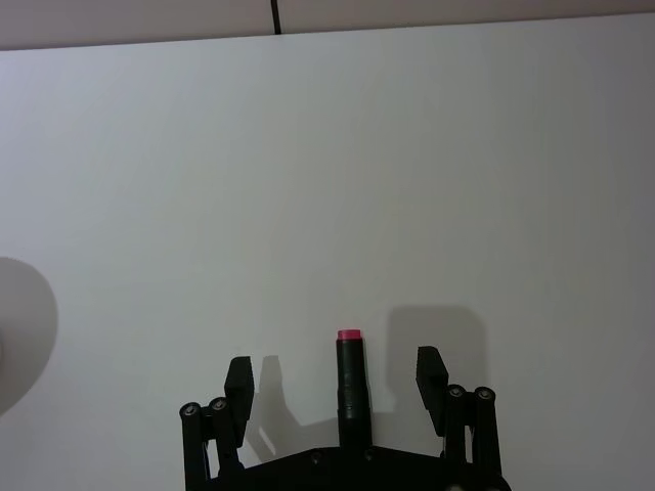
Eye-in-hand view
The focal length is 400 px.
Depth of the surface at 324,69 from the viewer in metres?
Approximately 0.297 m.

Find the depth of the surface at 223,225. (in metres)
Approximately 0.252 m.

Which is closer to where the photo was taken from, the surface at 134,107 or the surface at 38,459?
The surface at 38,459 is the nearer one.

Give me the range from the camera to the surface at 596,37. (in metres)
I'd estimate 0.308 m.

